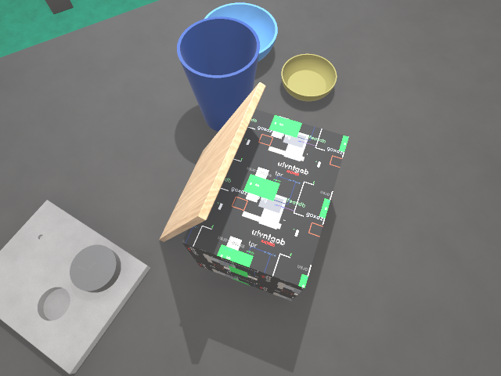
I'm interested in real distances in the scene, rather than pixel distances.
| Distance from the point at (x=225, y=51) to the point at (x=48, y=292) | 30.1cm |
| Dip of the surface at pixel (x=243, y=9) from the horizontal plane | 78° |
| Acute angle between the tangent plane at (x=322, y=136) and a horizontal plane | 0° |
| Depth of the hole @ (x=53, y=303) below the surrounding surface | 0.9cm |
